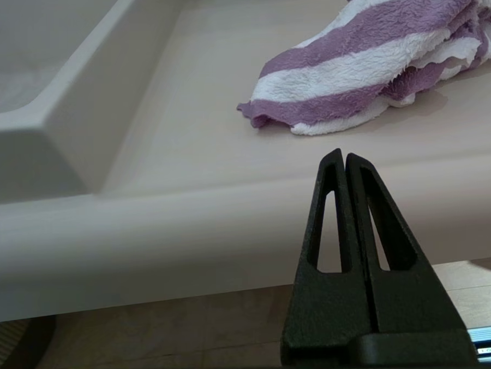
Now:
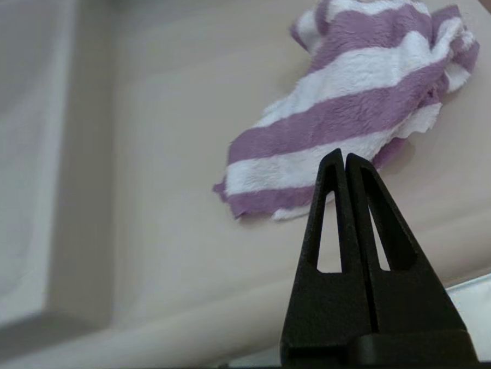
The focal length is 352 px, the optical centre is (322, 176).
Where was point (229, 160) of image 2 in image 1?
[261, 75]
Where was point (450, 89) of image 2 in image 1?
[489, 53]
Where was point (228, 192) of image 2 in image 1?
[252, 98]
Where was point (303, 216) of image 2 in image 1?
[325, 136]
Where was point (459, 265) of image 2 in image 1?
[489, 202]
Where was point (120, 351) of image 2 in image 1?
[99, 216]
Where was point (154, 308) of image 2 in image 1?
[148, 188]
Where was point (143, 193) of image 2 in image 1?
[170, 106]
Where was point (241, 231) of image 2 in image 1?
[258, 141]
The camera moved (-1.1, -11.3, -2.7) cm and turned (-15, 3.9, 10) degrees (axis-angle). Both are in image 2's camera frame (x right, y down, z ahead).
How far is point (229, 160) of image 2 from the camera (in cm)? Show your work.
Match in image 1: (261, 75)
Lens distortion: small
Without the rotation = (261, 75) rotated by (15, -3.9, -10) degrees = (199, -21)
Parallax in y = -21 − 160 = -181 px
Pixels from centre = -21 − 176 = -197 px
Depth = (focal length × move down − pixels from centre × move ahead) ÷ parallax = (352 × (-11.3) − (-197) × (-2.7)) ÷ (-181) = (-3977.6 − 531.9) ÷ (-181) = -4509.5 ÷ (-181) = 24.9 cm
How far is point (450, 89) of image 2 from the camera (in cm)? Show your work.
Match in image 1: (489, 53)
Lens distortion: small
Without the rotation = (489, 53) rotated by (15, -3.9, -10) degrees = (448, -88)
Parallax in y = -88 − 89 = -177 px
Pixels from centre = -88 − 176 = -264 px
Depth = (focal length × move down − pixels from centre × move ahead) ÷ parallax = (352 × (-11.3) − (-264) × (-2.7)) ÷ (-177) = (-3977.6 − 712.8) ÷ (-177) = -4690.4 ÷ (-177) = 26.5 cm
